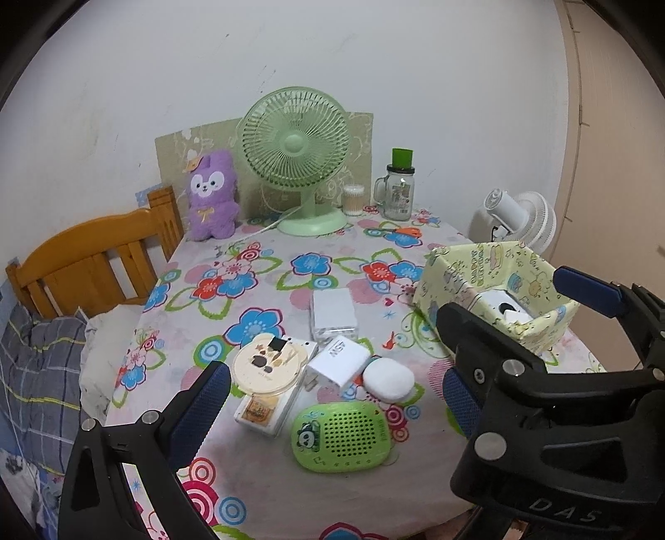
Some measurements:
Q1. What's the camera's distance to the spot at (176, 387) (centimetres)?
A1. The camera is 24.8 cm from the spot at (176, 387).

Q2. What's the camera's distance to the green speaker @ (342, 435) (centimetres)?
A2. The camera is 20.9 cm from the green speaker @ (342, 435).

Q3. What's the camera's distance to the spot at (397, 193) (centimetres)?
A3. The camera is 59.2 cm from the spot at (397, 193).

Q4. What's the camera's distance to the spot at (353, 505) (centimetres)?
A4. The camera is 15.9 cm from the spot at (353, 505).

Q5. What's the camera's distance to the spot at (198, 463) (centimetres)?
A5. The camera is 17.9 cm from the spot at (198, 463).

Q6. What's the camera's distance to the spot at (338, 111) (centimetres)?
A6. The camera is 38.5 cm from the spot at (338, 111).

